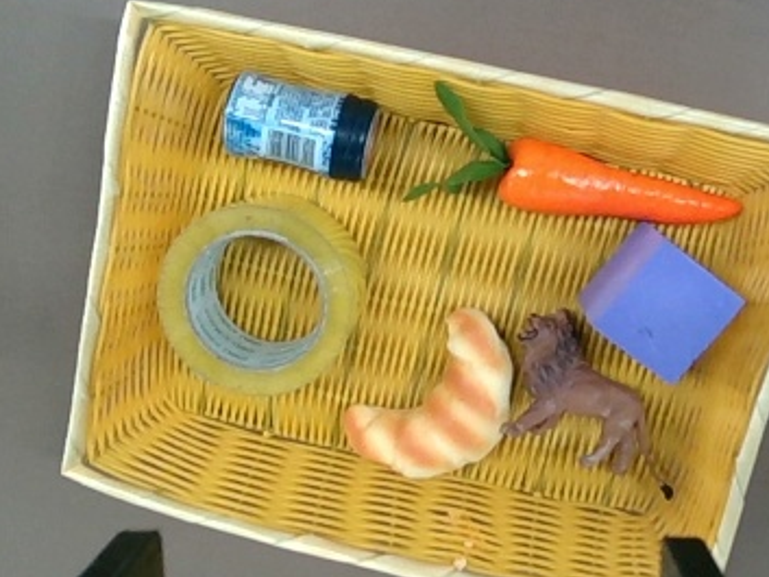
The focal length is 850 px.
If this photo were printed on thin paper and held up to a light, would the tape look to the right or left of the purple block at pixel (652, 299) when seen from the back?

right

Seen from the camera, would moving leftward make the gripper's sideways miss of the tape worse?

no

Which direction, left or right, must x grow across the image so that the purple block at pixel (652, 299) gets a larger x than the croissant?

right

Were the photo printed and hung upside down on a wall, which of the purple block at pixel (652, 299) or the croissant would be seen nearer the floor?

the purple block

